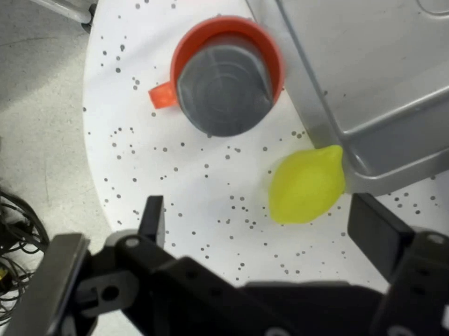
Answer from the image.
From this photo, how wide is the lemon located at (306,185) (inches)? About 1.8 inches
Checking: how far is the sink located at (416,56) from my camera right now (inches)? About 9.8 inches
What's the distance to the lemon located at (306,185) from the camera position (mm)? About 201 millimetres
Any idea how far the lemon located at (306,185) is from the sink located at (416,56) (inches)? About 5.5 inches
